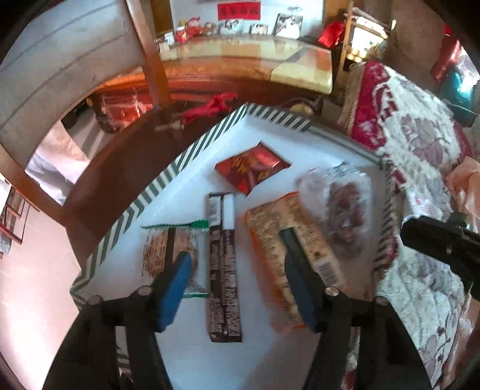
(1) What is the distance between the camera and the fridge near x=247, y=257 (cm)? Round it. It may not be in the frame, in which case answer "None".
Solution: None
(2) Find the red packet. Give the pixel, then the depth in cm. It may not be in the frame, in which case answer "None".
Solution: x=252, y=168, 18 cm
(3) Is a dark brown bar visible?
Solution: Yes
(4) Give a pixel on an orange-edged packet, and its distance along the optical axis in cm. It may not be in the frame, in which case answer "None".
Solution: x=272, y=223, 16 cm
